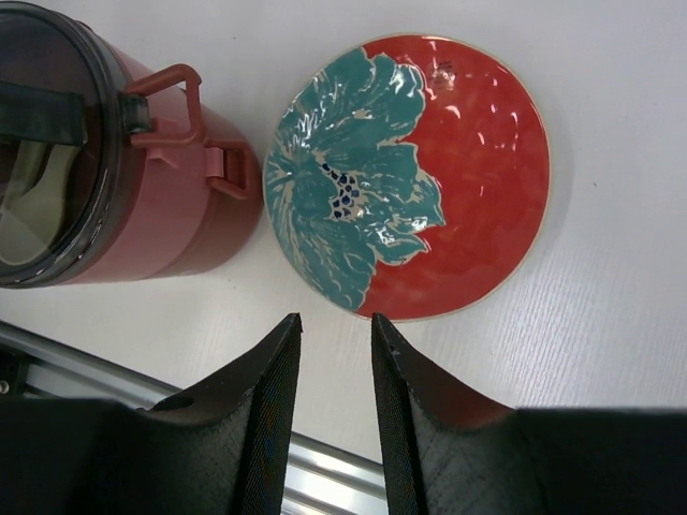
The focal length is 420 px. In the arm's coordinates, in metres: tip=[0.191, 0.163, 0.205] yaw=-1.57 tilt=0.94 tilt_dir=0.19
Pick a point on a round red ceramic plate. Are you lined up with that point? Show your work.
Round red ceramic plate: at (406, 166)
Where the gripper would land if it went straight down: (392, 297)
Offset right in the image ≈ 0.009 m
Offset up in the image ≈ 0.102 m
Image right, in the arm's axes = (cos(yaw), sin(yaw)) = (cos(-1.57), sin(-1.57)) = (0.001, -1.000)
Image up, in the arm's axes = (-sin(yaw), cos(yaw)) = (1.000, 0.001)
Move = offset right * image right + offset up * image up = 0.009 * (0.001, -1.000) + 0.102 * (1.000, 0.001) = (0.102, -0.009) m
Target = tip + move = (0.191, 0.163) + (0.102, -0.009) = (0.293, 0.154) m
Distance to move = sqrt(0.102^2 + (-0.009)^2) = 0.102 m
Lined up (within 0.02 m)? 0.102 >= 0.02, so no
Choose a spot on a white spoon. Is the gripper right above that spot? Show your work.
White spoon: at (32, 219)
Where the gripper would land if it went straight down: (392, 297)
Offset right in the image ≈ -0.168 m
Offset up in the image ≈ 0.043 m
Image right, in the arm's axes = (cos(yaw), sin(yaw)) = (cos(-1.57), sin(-1.57)) = (0.001, -1.000)
Image up, in the arm's axes = (-sin(yaw), cos(yaw)) = (1.000, 0.001)
Move = offset right * image right + offset up * image up = -0.168 * (0.001, -1.000) + 0.043 * (1.000, 0.001) = (0.043, 0.168) m
Target = tip + move = (0.191, 0.163) + (0.043, 0.168) = (0.234, 0.331) m
Distance to move = sqrt(0.043^2 + 0.168^2) = 0.173 m
Lined up (within 0.02 m)? 0.173 >= 0.02, so no
